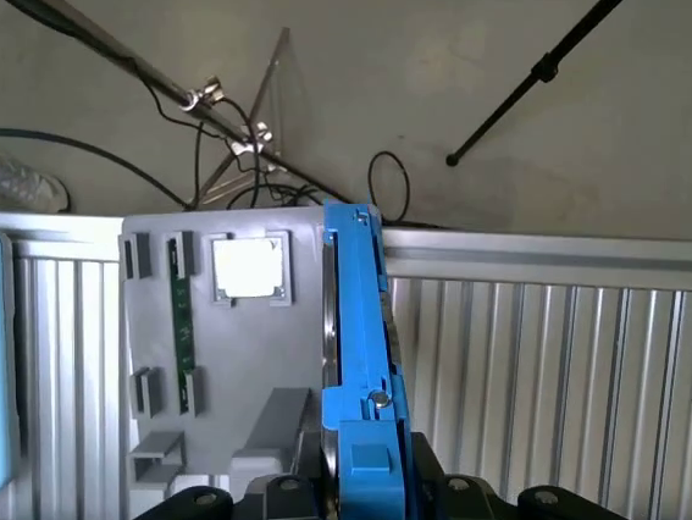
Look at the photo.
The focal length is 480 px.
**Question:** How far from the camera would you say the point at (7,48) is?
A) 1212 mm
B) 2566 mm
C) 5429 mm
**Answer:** A

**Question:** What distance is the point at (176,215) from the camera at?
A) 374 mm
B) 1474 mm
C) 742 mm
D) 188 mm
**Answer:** A

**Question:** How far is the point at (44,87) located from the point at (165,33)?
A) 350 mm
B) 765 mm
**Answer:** A

